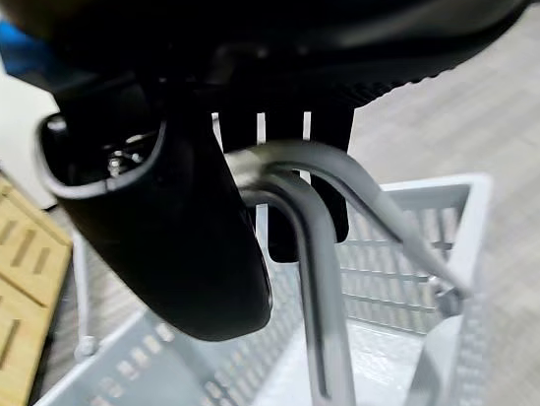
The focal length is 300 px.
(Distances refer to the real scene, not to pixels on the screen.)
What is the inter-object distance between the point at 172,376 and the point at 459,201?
0.322 meters

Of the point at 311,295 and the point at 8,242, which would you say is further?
the point at 8,242

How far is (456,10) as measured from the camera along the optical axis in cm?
4.7

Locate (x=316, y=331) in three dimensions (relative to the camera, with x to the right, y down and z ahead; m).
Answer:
(0.012, 0.035, 0.081)

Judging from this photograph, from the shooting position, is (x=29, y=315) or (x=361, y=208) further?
(x=29, y=315)

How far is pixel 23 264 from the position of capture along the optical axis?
113.6 cm

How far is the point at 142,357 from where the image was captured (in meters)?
0.280

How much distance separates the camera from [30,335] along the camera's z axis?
98.5 centimetres

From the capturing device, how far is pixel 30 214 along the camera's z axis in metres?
1.370

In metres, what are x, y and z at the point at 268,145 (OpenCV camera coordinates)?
(-0.001, -0.016, 0.082)

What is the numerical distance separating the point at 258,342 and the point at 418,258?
282 millimetres

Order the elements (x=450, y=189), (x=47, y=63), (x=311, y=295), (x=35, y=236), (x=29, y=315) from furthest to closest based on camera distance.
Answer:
1. (x=35, y=236)
2. (x=29, y=315)
3. (x=450, y=189)
4. (x=311, y=295)
5. (x=47, y=63)

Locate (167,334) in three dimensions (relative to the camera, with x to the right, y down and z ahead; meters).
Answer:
(-0.103, 0.132, 0.295)

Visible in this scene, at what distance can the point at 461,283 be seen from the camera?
18.9cm

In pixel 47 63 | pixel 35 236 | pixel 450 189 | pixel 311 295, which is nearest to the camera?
pixel 47 63

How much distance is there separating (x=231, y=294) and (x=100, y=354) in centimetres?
25.9

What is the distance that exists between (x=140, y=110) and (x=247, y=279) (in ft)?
0.146

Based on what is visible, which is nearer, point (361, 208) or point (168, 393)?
point (361, 208)

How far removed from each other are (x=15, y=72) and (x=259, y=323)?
8.0cm

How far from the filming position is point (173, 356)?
0.982 feet

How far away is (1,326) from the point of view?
906mm

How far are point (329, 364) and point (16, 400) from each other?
117.4 centimetres

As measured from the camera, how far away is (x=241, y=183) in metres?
0.078
